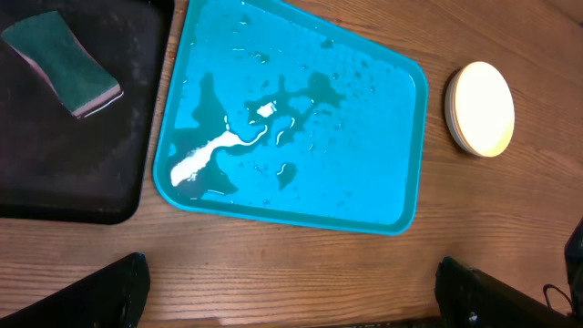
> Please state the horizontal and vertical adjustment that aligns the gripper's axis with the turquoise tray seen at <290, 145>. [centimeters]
The gripper should go 0.4 centimeters to the left and 8.9 centimeters down.
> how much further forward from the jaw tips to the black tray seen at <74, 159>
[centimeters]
Roughly 21.4 centimeters.
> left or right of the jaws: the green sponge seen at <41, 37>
I'm going with left.
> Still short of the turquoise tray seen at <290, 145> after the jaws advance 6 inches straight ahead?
Yes
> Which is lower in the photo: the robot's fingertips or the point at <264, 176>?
In the photo, the robot's fingertips appear lower than the point at <264, 176>.
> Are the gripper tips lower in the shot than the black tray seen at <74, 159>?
Yes.
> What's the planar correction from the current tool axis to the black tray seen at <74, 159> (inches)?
To line the gripper up with the black tray seen at <74, 159> in its own frame, it should move 9.2 inches to the left and 2.4 inches down.
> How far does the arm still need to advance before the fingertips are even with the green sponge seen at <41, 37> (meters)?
About 0.238 meters along the axis.
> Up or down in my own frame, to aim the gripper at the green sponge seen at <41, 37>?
In the tool frame, the vertical direction toward the green sponge seen at <41, 37> is up.
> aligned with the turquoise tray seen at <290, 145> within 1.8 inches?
No
